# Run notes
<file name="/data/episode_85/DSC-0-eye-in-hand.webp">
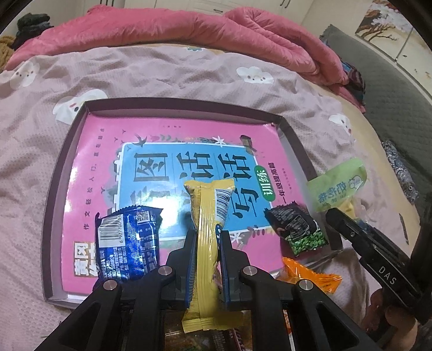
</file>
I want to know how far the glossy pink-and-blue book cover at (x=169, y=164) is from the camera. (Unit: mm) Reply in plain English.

That's 194 mm.

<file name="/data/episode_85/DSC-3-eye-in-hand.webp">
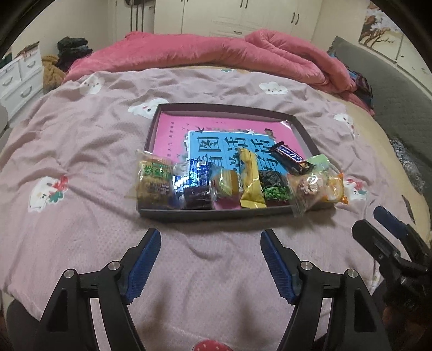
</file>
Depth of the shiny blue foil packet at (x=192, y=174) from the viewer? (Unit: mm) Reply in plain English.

215 mm, roughly.

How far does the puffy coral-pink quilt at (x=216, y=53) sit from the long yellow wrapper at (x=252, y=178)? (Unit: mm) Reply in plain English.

Somewhere around 638 mm.

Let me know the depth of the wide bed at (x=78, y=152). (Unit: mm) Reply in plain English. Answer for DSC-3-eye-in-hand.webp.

About 222 mm from the camera.

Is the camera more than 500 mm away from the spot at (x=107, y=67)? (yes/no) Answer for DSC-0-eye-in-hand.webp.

no

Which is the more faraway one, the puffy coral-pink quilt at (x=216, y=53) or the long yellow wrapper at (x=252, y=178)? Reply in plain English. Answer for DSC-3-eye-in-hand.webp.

The puffy coral-pink quilt is more distant.

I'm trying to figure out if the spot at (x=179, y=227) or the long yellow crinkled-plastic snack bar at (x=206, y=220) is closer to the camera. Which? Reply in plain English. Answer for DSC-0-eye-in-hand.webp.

That's the long yellow crinkled-plastic snack bar at (x=206, y=220).

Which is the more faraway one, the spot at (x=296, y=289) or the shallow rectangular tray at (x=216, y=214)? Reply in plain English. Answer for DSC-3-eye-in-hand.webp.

The more distant is the shallow rectangular tray at (x=216, y=214).

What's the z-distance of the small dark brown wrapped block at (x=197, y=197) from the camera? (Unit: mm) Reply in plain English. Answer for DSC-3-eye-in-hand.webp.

181 mm.

